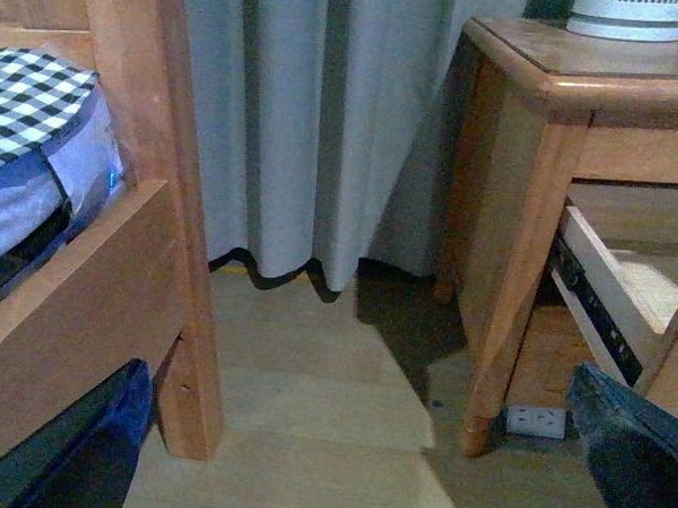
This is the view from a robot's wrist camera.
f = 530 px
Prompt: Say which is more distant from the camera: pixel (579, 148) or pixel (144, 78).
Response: Pixel (579, 148).

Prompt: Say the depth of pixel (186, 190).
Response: Approx. 49.3cm.

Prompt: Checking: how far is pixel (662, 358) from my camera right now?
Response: Approx. 32.9cm.

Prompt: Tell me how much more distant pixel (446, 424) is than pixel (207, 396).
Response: Approx. 11.1cm.

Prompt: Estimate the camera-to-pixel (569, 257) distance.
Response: Approx. 48.1cm.

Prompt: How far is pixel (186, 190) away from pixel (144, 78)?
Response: Approx. 11.1cm.

